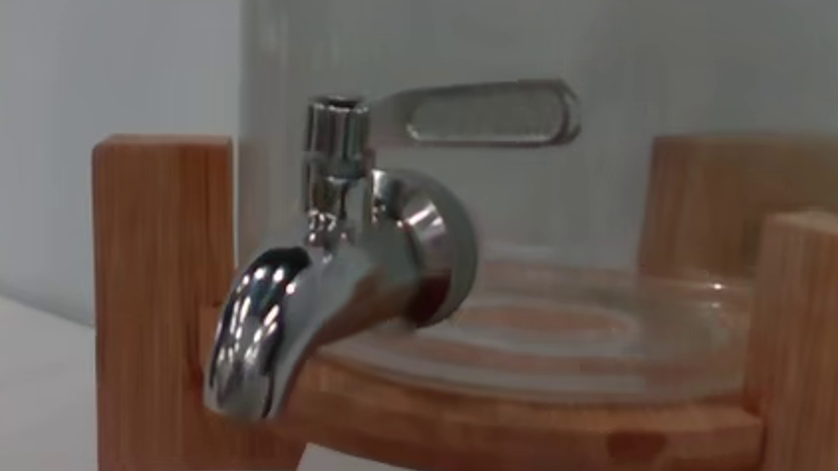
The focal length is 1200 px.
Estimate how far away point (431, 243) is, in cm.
23.2
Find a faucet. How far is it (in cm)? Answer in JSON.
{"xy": [382, 247], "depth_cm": 22.3}
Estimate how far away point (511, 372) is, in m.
0.244
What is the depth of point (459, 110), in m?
0.199
